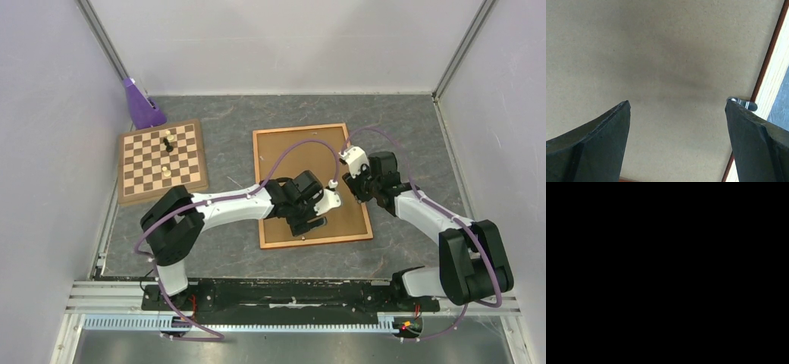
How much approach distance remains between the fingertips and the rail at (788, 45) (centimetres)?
About 2.8 cm along the axis.

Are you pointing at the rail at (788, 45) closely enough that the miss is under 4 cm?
nope

